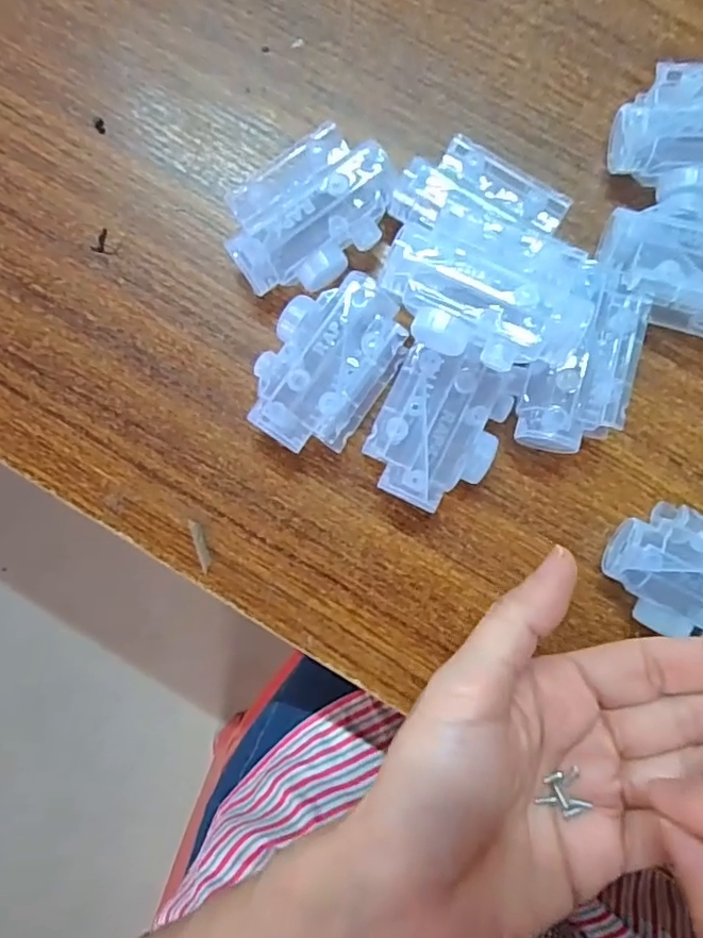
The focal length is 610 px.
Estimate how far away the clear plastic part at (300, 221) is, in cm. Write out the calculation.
Edge pixels: (237, 267), (388, 156)
Physical size ≈ 7.4 cm
Size in the image = √((388 − 237)² + (267 − 156)²) = 187 px
Depth = focal length × physical size ÷ size in the image = 610 × 7.4 ÷ 187 = 24.1 cm
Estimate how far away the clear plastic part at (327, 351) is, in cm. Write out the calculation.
Edge pixels: (375, 281), (271, 438)
Physical size ≈ 7.3 cm
Size in the image = √((375 − 271)² + (438 − 281)²) = 188 px
Depth = focal length × physical size ÷ size in the image = 610 × 7.3 ÷ 188 = 23.7 cm
